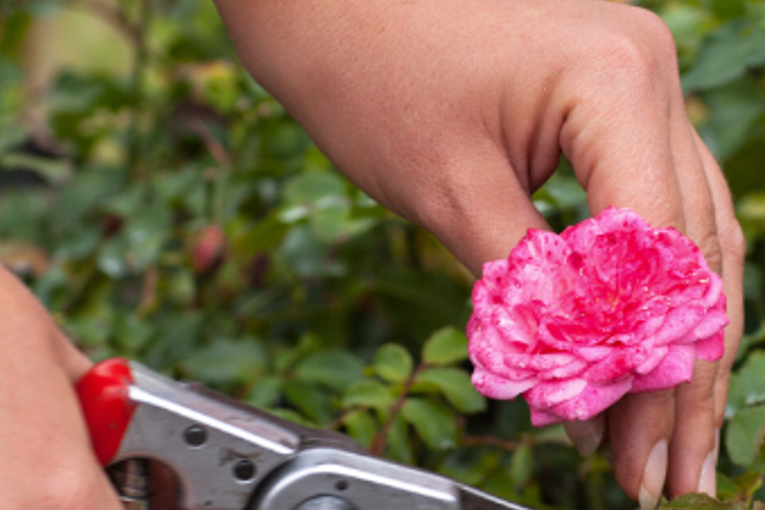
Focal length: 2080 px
The estimate for the length of the pink rose bloom seen at (x=594, y=317) is 0.049 metres.
